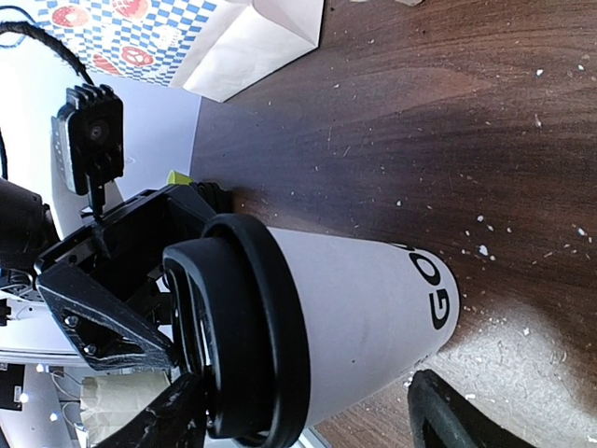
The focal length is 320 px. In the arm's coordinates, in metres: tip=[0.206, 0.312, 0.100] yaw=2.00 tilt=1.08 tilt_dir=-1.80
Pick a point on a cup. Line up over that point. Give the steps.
Cup: at (354, 317)
Spot straight below the gripper: (429, 353)
Gap right in the image ≈ 0.015 m, after correcting for the viewing angle (in raw pixels, the point is left of the landing spot)
Gap up in the image ≈ 0.025 m
Image right, in the arm's axes = (cos(yaw), sin(yaw)) = (cos(2.00), sin(2.00)) = (-0.416, 0.909)
Image up, in the arm's axes = (-sin(yaw), cos(yaw)) = (-0.909, -0.416)
Move = gap right × image right + gap up × image up = 0.015 × (-0.416, 0.909) + 0.025 × (-0.909, -0.416) = (-0.029, 0.003) m
Goal = tip + move = (0.206, 0.312) + (-0.029, 0.003) = (0.177, 0.315) m
Distance to move = √((-0.029)² + 0.003²) = 0.029 m
Already lined up (within 0.02 m)? 0.029 ≥ 0.02, so no
